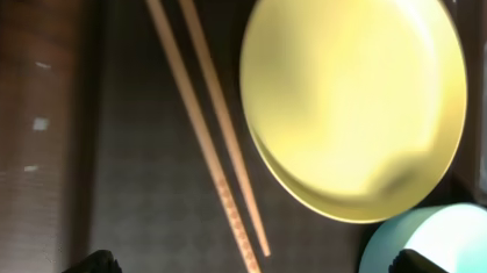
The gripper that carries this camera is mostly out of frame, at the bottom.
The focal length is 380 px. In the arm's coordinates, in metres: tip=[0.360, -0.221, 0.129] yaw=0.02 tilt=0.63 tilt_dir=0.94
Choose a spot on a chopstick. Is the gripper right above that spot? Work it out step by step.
Chopstick: pixel (163, 28)
Going straight down, the gripper lands at: (153, 201)
Offset right in the picture ≈ 0.002 m
Offset up in the picture ≈ 0.101 m
Picture right, in the arm's axes = (cos(yaw), sin(yaw)) = (cos(0.02), sin(0.02)) = (1.000, 0.020)
Picture up, in the arm's axes = (-sin(yaw), cos(yaw)) = (-0.020, 1.000)
Move = offset right · picture right + offset up · picture up = 0.002 · (1.000, 0.020) + 0.101 · (-0.020, 1.000) = (0.000, 0.101) m
New position = tip + move = (0.360, -0.221) + (0.000, 0.101) = (0.360, -0.120) m
Length of the move = √(0.000² + 0.101²) = 0.101 m
Lined up (within 0.02 m)? 0.101 ≥ 0.02, so no
